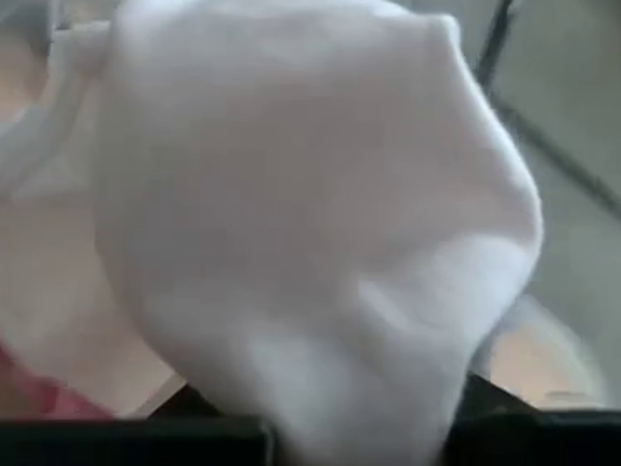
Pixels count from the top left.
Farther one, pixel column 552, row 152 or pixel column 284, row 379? pixel column 552, row 152
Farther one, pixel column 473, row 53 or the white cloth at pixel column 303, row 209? pixel column 473, row 53
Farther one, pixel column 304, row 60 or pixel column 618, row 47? pixel column 618, row 47
